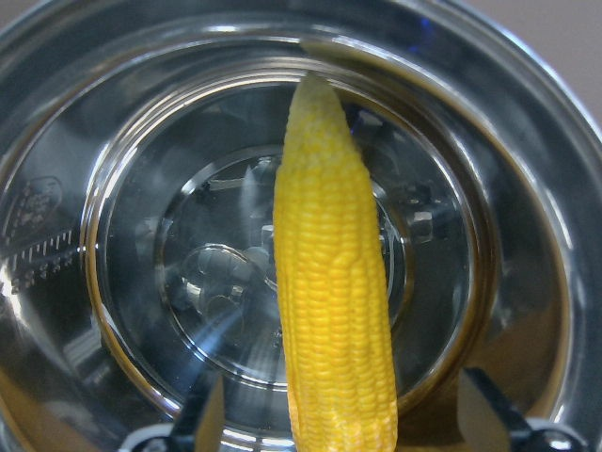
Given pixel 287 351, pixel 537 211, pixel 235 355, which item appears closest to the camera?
pixel 537 211

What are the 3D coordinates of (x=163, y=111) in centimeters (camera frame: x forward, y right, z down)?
(19.5, -6.4, -5.1)

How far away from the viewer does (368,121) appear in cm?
20.1

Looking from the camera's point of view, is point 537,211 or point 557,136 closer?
point 557,136

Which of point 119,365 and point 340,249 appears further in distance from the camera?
point 119,365

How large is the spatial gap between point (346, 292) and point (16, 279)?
5.09 inches

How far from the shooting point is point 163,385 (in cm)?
23.6

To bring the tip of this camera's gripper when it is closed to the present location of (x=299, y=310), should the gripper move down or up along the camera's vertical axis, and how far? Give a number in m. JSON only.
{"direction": "up", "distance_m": 0.024}

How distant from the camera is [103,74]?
129 millimetres

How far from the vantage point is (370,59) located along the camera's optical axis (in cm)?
12.7

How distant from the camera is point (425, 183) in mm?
204

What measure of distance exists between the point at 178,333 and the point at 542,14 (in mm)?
261

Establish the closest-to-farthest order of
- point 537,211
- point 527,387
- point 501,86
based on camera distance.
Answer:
1. point 501,86
2. point 537,211
3. point 527,387

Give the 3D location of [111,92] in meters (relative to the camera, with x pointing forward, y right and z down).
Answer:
(0.157, -0.070, -0.048)

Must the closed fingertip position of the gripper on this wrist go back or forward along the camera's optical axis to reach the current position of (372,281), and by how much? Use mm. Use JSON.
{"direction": "forward", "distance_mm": 19}

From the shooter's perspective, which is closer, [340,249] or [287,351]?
[340,249]

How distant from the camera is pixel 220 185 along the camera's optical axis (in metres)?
0.220

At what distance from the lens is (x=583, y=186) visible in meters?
0.122

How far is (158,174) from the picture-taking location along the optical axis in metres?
0.214

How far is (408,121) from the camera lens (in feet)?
0.632

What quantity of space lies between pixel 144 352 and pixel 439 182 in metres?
0.177

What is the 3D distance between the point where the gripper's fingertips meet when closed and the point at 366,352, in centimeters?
2.4

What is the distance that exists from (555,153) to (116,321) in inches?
8.40

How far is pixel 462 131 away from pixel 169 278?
162 mm

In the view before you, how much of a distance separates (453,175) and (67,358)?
19.4 cm

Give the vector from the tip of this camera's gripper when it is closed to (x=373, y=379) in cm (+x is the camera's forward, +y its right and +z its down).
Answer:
(2.2, 1.7, 0.6)

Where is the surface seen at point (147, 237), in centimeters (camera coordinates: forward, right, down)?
(22.6, -8.2, 0.6)
